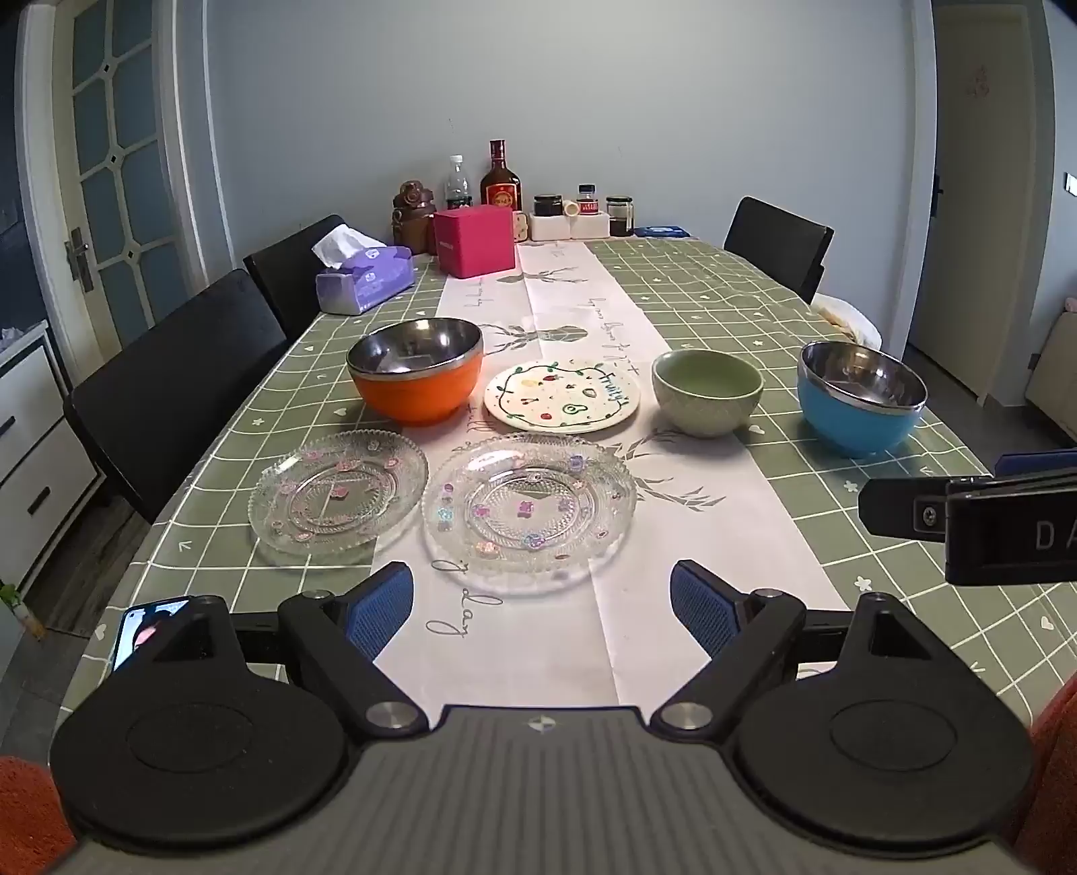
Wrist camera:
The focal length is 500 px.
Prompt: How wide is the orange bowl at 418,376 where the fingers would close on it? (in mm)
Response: ~112 mm

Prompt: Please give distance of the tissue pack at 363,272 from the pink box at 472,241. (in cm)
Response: ~21.6 cm

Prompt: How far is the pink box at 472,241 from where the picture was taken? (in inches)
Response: ~33.1 in

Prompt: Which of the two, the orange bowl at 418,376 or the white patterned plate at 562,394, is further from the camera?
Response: the white patterned plate

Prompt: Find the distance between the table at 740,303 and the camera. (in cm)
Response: ~71.2 cm

